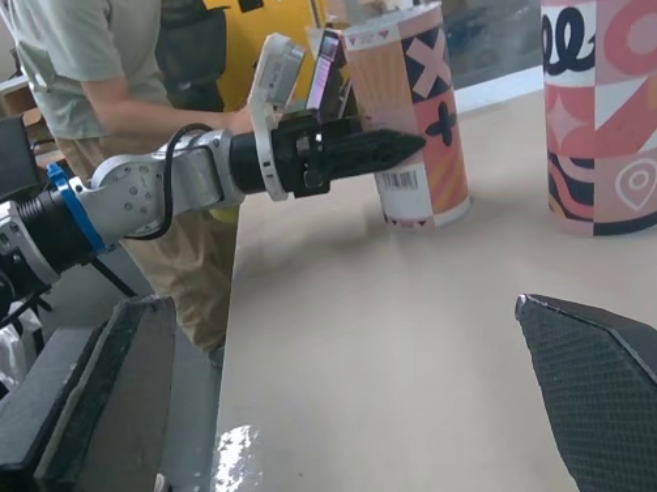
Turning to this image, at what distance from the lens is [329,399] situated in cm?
25.0

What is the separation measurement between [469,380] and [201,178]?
255mm

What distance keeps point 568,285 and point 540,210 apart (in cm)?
8.8

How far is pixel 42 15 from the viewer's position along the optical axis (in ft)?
2.860

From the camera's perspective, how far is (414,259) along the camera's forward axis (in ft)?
1.123

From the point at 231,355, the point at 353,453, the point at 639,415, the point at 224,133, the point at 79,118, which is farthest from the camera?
the point at 79,118

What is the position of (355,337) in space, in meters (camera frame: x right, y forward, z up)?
(0.015, 0.289, -0.052)

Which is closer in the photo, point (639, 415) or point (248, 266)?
point (639, 415)

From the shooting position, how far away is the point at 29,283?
35.6cm

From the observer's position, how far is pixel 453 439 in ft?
0.699

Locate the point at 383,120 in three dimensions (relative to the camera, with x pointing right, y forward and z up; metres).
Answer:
(0.036, 0.351, 0.084)

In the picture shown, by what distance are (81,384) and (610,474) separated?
0.250 ft

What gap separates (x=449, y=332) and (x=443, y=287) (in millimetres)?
40

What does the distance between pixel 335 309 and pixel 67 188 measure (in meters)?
0.216

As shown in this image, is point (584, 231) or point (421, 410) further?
point (584, 231)

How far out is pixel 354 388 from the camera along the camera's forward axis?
25.4 centimetres

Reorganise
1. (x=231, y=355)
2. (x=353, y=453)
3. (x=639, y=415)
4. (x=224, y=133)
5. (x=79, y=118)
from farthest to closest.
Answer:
(x=79, y=118), (x=224, y=133), (x=231, y=355), (x=353, y=453), (x=639, y=415)

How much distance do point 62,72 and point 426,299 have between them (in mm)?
891

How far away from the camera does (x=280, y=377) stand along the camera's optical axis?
27.4 centimetres

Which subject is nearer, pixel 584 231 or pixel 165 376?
pixel 165 376

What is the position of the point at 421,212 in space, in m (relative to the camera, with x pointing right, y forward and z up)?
(0.065, 0.373, 0.024)

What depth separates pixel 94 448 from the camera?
58 mm

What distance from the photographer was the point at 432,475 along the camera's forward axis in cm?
20.1
